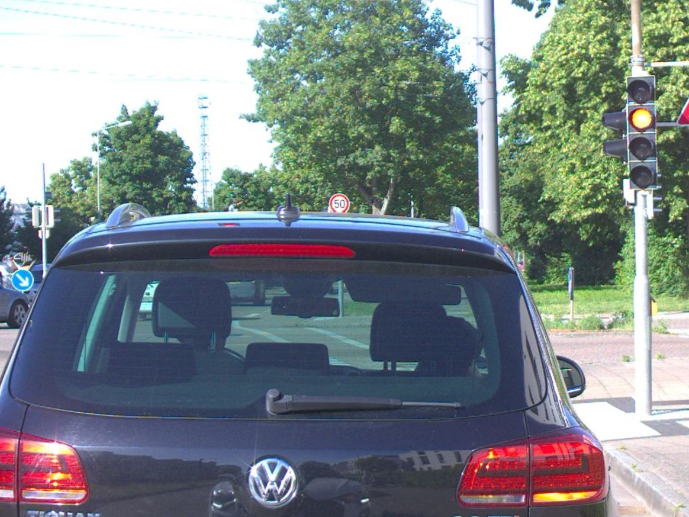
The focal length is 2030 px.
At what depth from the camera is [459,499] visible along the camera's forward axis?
4.64 m

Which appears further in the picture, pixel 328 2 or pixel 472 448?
pixel 328 2

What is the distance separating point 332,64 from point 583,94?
52.5 feet

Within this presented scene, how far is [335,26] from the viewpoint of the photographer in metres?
68.4

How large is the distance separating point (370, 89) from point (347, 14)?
4214mm

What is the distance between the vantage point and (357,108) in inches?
2629

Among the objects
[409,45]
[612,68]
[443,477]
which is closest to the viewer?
[443,477]

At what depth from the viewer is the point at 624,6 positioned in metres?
53.1

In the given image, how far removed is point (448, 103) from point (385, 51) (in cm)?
284

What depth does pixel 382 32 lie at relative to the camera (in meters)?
65.6

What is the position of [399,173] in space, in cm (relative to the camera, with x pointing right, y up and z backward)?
(212, 327, -7857)

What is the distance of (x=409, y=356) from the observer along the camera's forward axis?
483 centimetres

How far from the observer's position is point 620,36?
49.3m

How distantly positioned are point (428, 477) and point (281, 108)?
6385 cm

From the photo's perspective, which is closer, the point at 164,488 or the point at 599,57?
the point at 164,488

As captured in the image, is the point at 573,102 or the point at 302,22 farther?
the point at 302,22

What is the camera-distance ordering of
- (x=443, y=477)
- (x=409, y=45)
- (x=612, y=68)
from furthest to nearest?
1. (x=409, y=45)
2. (x=612, y=68)
3. (x=443, y=477)

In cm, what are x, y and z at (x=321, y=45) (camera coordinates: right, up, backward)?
(-76, 713, -6842)

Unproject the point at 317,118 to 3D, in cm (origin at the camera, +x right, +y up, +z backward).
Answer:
(-90, 462, -6733)

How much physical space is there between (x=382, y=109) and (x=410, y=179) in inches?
112

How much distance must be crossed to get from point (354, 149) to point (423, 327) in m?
64.5

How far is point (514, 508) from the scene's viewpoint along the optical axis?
15.6ft

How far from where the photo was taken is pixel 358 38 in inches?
2650
